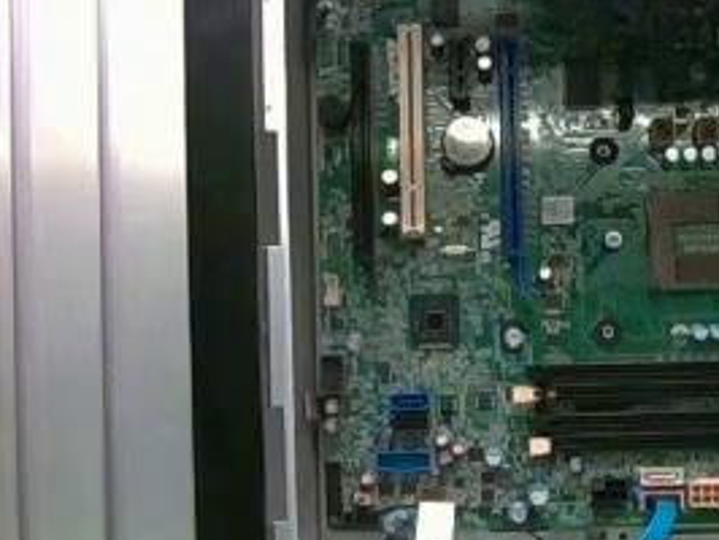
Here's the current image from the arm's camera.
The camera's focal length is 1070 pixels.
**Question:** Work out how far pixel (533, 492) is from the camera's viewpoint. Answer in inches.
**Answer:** 17 inches

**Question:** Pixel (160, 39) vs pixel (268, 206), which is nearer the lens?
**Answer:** pixel (268, 206)

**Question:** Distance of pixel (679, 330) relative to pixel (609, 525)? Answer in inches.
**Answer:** 3 inches

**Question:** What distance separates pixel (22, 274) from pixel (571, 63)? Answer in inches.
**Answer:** 10 inches

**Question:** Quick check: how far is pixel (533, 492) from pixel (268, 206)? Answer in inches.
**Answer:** 7 inches

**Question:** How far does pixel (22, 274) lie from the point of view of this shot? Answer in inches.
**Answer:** 20 inches

